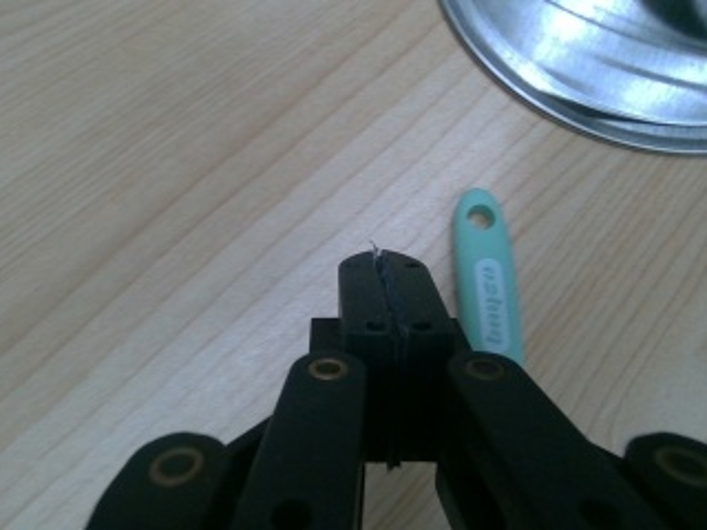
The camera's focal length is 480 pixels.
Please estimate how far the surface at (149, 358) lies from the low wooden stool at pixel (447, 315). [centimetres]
No low wooden stool in view
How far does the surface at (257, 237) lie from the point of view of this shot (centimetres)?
~13.6cm
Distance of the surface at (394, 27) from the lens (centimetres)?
~15.5cm
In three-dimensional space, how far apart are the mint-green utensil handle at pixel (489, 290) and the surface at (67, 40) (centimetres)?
~15.5cm
